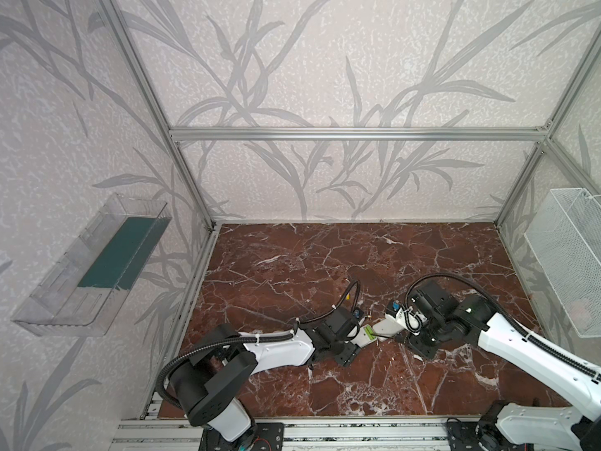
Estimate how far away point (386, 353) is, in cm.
90.6
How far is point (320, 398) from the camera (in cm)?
82.8
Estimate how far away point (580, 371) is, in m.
0.44
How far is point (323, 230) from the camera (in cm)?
123.0
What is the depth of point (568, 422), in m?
0.50
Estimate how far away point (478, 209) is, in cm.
126.0
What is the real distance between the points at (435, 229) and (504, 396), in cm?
63.7
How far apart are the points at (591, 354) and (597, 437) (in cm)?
53.1
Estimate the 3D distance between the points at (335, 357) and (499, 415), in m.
0.40
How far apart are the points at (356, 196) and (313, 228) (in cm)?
21.6
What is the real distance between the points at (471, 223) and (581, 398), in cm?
91.7
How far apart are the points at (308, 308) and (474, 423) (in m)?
0.56
